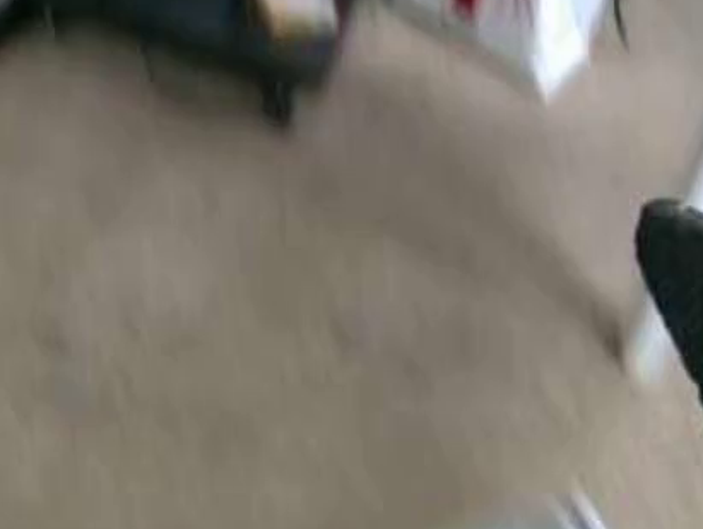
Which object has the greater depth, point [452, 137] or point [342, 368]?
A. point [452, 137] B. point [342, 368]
A.
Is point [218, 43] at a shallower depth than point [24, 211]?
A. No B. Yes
A.
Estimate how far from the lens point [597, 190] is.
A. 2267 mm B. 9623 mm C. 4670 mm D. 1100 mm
D.
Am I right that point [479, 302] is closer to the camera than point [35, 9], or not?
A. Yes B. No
A.
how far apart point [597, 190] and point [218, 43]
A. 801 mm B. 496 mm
B.
